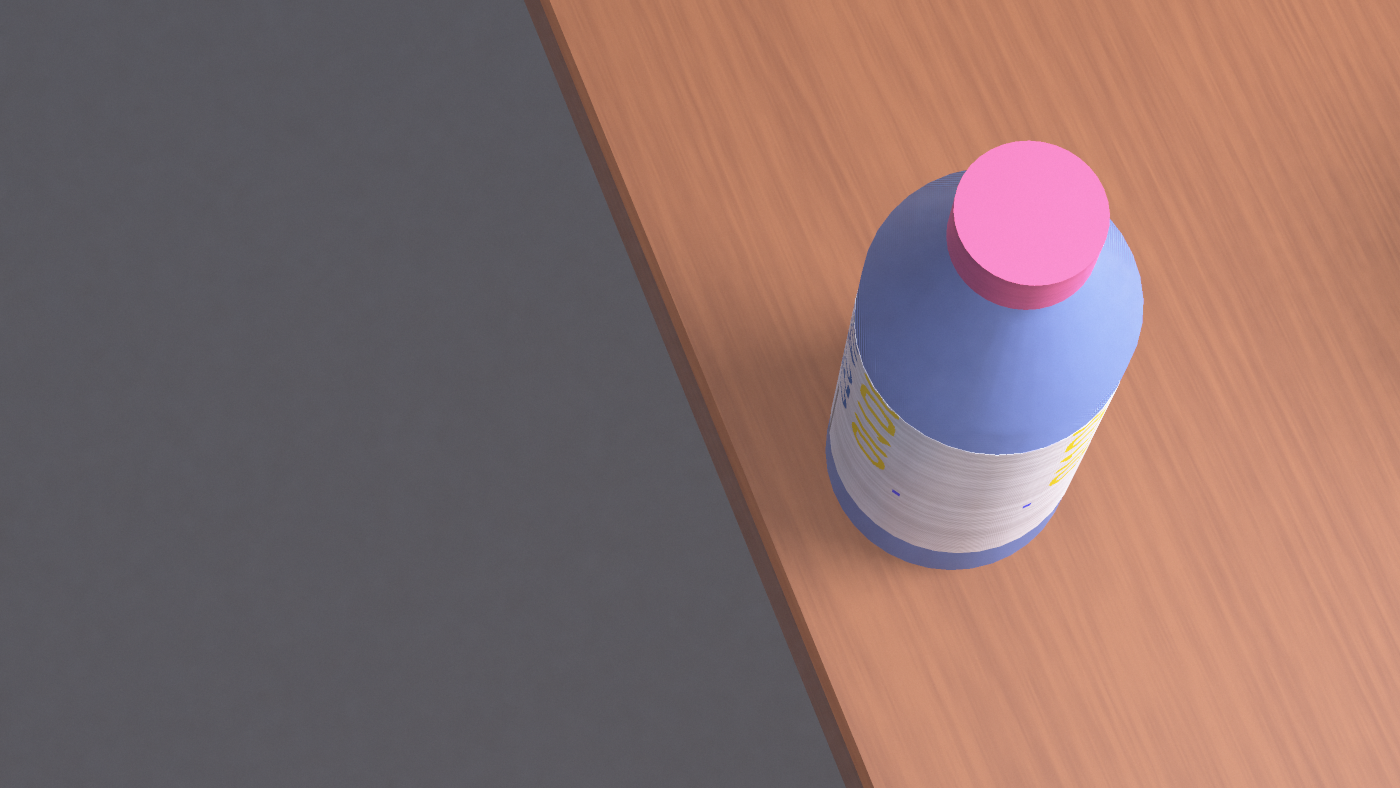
Find the distance between the bottle at (981, 357) and the camera. I need it in metres.
=> 0.579
How much further away from here is the spot at (176, 251) than the spot at (770, 565) in metres?
=> 0.852
the depth at the spot at (1109, 236) in metres?
=> 0.593
For this image, determine the depth of the spot at (723, 509). I need it in metres.
=> 1.507
Tell me if the spot at (1045, 231) is beyond 1 metre from the camera. Write 1 for yes and 0 for no.
=> 0
